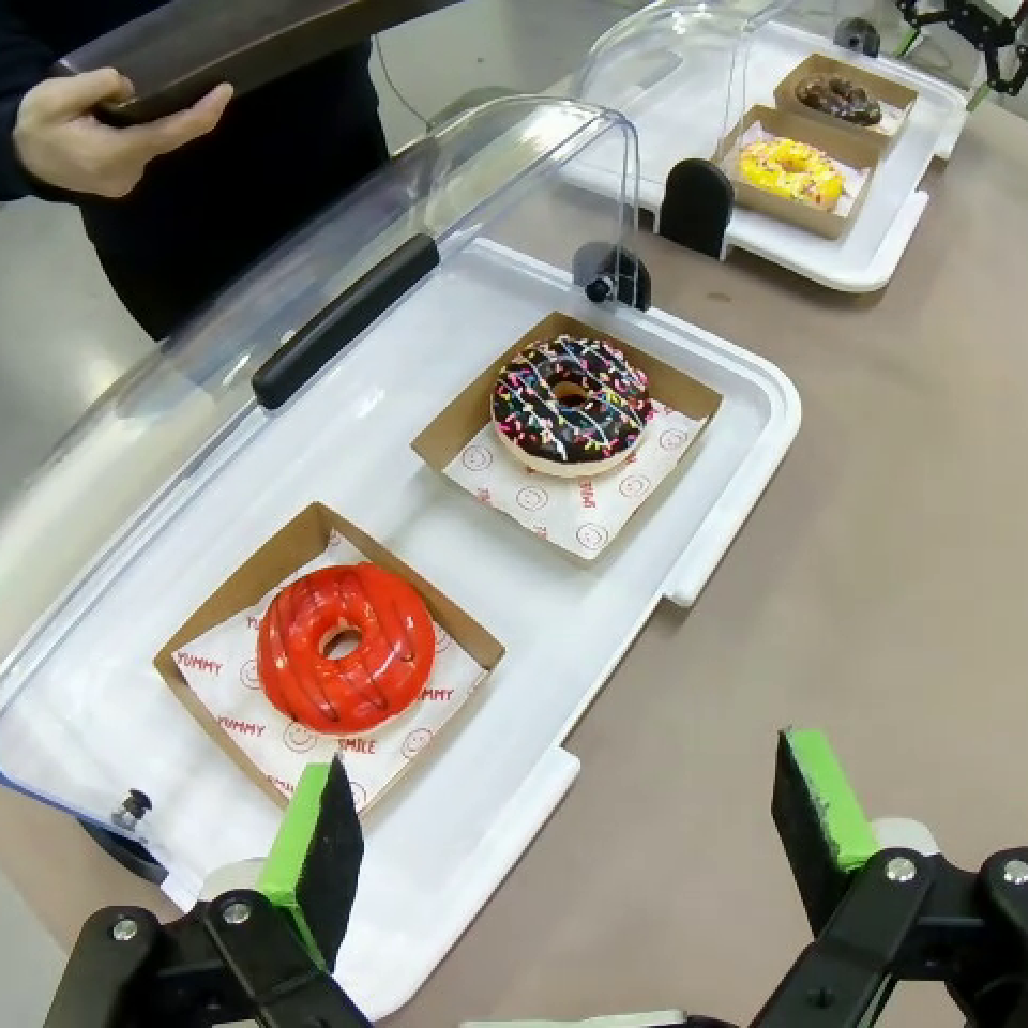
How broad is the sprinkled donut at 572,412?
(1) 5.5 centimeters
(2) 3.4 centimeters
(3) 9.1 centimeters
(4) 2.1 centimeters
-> 3
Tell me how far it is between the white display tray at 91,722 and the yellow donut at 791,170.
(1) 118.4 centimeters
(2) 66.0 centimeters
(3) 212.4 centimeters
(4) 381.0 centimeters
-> 2
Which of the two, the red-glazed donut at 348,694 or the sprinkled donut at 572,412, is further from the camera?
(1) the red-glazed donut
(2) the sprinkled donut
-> 2
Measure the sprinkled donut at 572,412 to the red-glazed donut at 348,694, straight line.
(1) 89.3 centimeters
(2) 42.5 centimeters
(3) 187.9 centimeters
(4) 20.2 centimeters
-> 4
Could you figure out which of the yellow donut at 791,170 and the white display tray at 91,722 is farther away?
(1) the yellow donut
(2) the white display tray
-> 1
